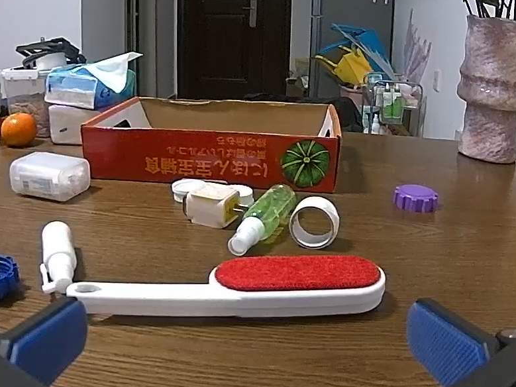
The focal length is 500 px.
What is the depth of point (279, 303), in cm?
33.4
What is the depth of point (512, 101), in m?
0.694
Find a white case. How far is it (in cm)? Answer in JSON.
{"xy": [50, 175], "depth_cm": 53.1}
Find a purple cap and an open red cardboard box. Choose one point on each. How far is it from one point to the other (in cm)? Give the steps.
Purple cap: pixel (415, 198), depth ≈ 53.7 cm
Open red cardboard box: pixel (212, 160), depth ≈ 58.9 cm
Offset in the image plane ≈ 23.7 cm
Depth offset = 58.9 − 53.7 = 5.2 cm
Total distance = √(offset in the image plane² + depth offset²) = √(23.7² + 5.2²) = 24.3 cm
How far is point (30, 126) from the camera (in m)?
0.761
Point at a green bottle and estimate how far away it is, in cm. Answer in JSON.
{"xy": [266, 216], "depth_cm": 46.3}
